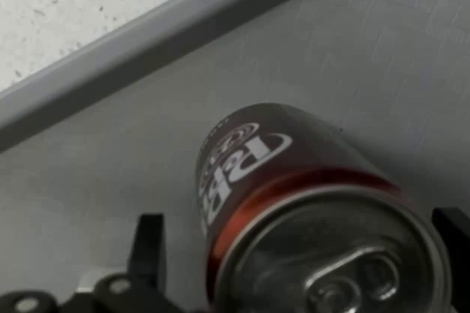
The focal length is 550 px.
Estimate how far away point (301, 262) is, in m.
0.134
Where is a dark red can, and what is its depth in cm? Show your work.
Location: (329, 283)
Edges: (205, 238), (427, 219)
Size in the image = √((427 − 205)² + (238 − 219)²) = 223 px
Real size ≈ 5.4 cm
Depth = focal length × real size / size in the image = 550 × 5.4 / 223 = 13.3 cm
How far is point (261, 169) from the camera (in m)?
0.143
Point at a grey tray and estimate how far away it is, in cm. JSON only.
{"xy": [376, 25], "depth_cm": 20.9}
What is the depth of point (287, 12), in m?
0.207
